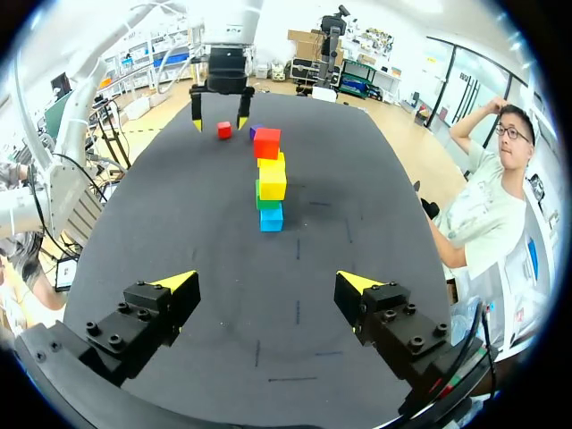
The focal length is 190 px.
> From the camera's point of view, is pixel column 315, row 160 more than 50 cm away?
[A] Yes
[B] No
[B] No
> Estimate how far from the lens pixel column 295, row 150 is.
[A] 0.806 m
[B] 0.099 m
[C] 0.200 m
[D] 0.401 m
[D] 0.401 m
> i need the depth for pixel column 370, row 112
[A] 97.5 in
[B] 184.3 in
[A] 97.5 in
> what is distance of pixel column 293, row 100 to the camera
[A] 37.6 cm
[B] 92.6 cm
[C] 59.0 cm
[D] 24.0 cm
[C] 59.0 cm
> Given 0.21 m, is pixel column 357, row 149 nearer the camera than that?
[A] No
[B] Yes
[A] No
